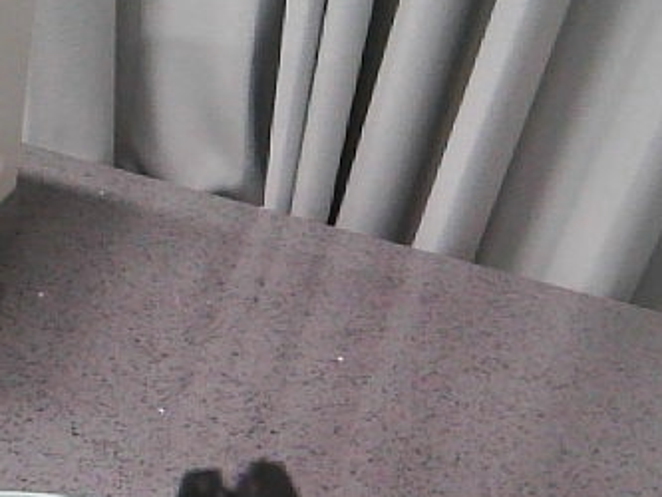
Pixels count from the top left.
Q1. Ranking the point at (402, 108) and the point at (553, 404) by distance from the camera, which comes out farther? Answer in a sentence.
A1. In this photo, of the point at (402, 108) and the point at (553, 404), the more distant one is the point at (402, 108).

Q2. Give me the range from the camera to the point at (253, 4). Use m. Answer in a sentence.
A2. The point at (253, 4) sits 0.646 meters from the camera.

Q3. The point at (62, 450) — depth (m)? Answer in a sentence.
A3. Looking through the camera, the point at (62, 450) is about 0.411 meters away.

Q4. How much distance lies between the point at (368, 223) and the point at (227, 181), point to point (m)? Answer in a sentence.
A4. The direct distance between the point at (368, 223) and the point at (227, 181) works out to 0.108 meters.

